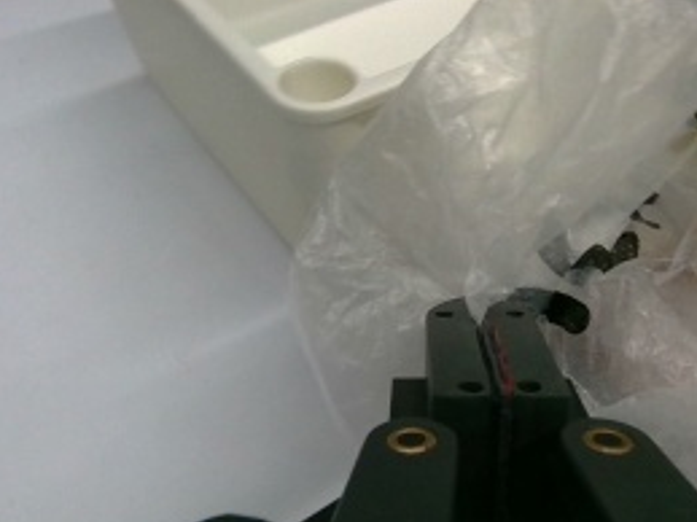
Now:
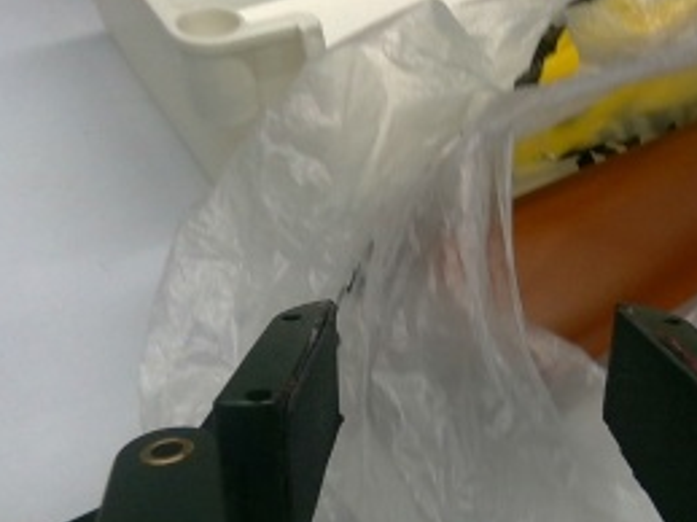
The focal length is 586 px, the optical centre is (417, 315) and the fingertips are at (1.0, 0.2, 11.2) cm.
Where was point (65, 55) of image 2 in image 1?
[103, 105]
